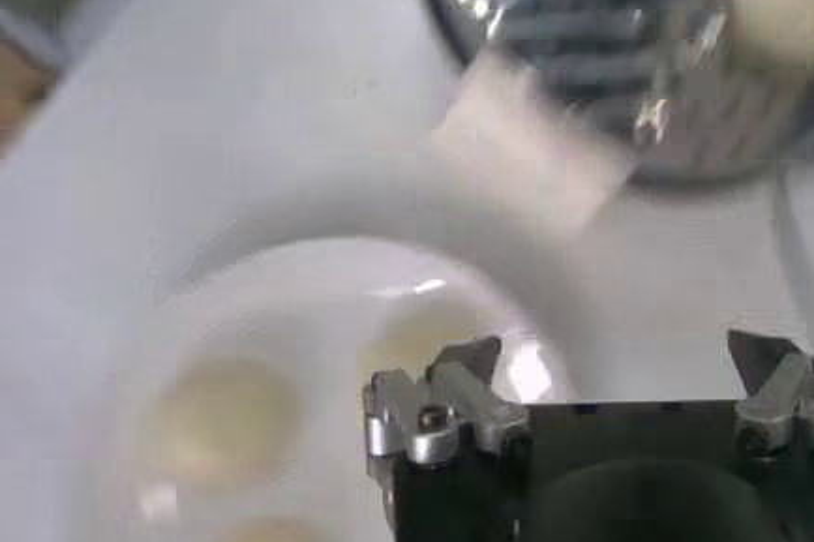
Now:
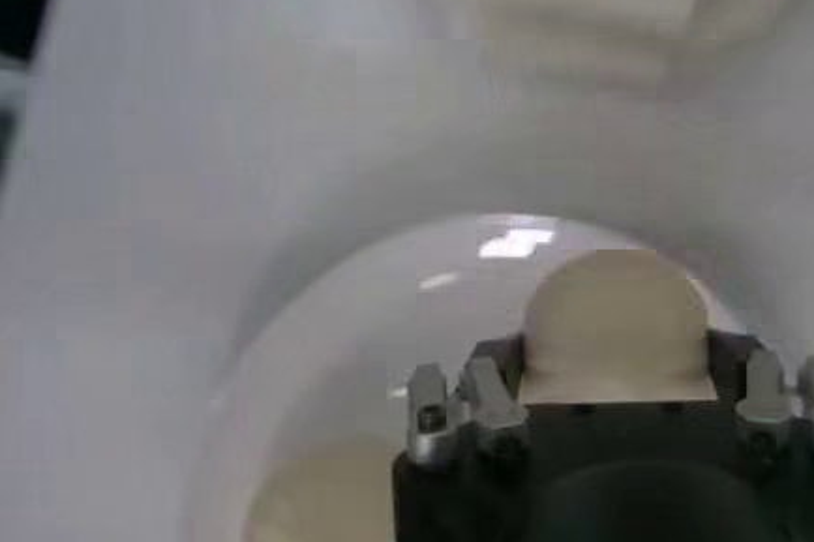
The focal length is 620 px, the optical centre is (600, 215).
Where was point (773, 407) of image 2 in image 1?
on the gripper
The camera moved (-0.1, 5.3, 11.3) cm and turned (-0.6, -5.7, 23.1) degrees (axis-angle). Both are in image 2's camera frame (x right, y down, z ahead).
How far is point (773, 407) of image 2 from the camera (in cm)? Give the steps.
Match in image 1: it moves with the camera, so can't triangulate
Depth ~ 16.0 cm
